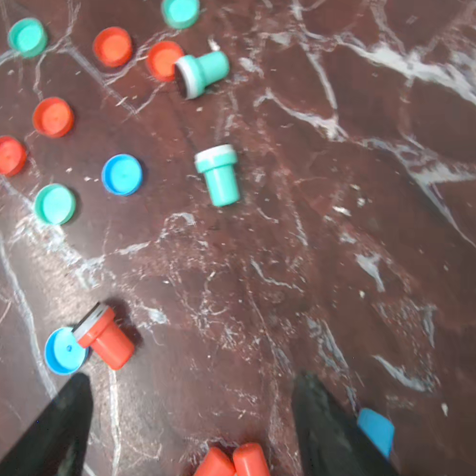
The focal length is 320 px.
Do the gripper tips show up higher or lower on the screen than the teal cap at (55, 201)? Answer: lower
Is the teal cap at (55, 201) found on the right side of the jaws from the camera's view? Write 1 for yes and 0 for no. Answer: 0
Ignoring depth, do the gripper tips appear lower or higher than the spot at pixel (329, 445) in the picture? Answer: higher
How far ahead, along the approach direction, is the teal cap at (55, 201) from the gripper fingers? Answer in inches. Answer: 5.7
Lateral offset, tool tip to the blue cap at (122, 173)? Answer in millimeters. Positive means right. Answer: -50
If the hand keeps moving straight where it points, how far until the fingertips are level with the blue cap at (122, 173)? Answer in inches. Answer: 6.0
